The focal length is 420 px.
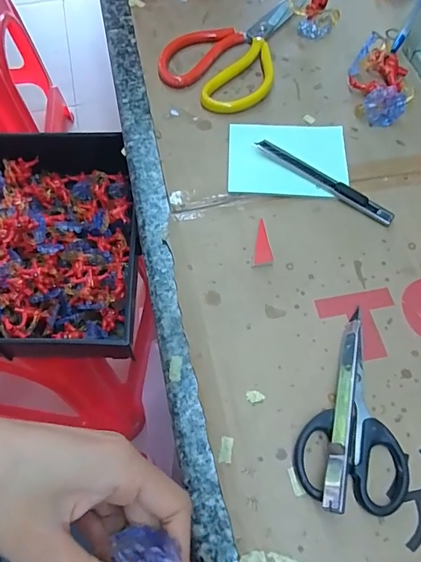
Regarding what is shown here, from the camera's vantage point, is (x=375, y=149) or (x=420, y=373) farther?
(x=375, y=149)

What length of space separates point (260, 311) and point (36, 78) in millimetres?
1361

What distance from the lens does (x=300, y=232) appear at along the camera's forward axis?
33.5 cm

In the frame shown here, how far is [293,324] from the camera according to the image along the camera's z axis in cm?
30.3

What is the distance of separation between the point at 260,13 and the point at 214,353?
0.383 m

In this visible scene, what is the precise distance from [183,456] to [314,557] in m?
0.093

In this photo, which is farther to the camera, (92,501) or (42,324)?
(42,324)

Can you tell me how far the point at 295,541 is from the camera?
0.244m

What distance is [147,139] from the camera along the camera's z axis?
1.259 ft

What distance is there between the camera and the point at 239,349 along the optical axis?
0.956 feet

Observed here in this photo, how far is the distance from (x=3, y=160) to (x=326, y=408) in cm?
57.2

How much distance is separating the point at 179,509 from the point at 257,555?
6.9 cm

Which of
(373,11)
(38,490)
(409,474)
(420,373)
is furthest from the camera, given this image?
(373,11)

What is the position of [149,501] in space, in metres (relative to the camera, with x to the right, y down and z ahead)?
(-0.030, 0.108, 0.203)

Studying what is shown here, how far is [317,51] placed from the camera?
1.448 ft

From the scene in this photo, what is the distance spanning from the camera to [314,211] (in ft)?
1.133

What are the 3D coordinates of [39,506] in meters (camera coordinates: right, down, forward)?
(-0.074, 0.097, 0.178)

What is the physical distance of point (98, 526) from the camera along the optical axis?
0.223 meters

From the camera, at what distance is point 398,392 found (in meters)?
0.285

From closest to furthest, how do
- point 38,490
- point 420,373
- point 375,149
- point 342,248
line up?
point 38,490, point 420,373, point 342,248, point 375,149

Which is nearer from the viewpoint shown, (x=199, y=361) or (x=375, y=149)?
(x=199, y=361)

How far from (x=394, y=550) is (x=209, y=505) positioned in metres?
0.108

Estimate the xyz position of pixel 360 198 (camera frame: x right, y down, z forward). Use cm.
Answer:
(12.0, -6.6, 34.2)
